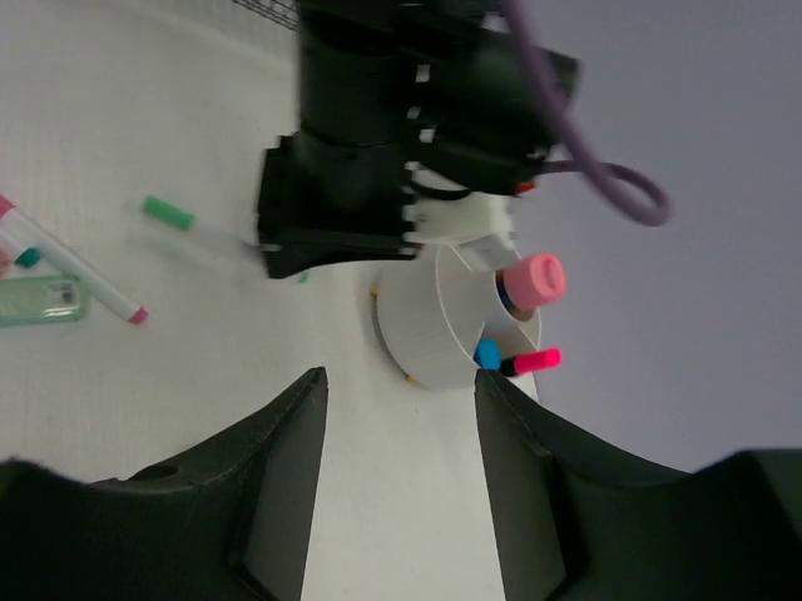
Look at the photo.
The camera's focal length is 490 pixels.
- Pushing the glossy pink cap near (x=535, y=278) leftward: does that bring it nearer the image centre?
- Yes
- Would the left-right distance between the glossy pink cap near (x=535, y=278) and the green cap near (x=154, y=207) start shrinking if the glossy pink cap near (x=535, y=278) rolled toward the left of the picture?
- Yes
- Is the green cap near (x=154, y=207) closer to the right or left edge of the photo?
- Left
